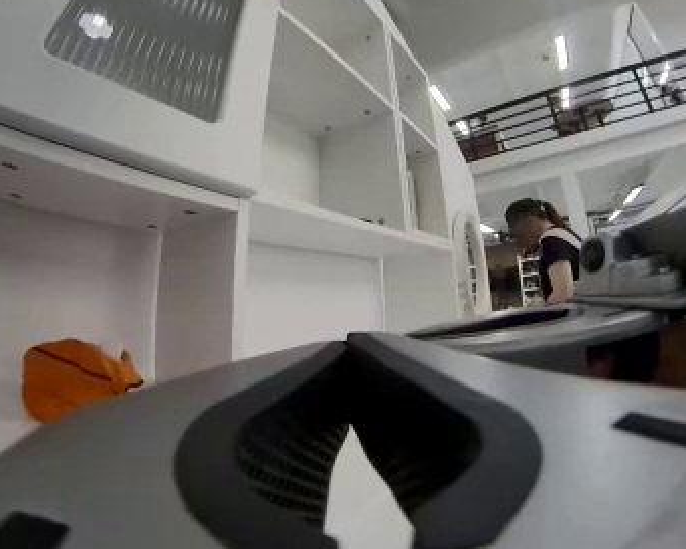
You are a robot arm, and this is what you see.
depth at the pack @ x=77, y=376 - 220mm
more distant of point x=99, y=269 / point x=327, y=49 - point x=327, y=49
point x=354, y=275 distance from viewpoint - 854mm
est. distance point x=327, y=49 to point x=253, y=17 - 199mm
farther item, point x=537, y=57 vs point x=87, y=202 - point x=537, y=57
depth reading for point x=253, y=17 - 287mm
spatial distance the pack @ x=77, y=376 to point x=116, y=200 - 178mm
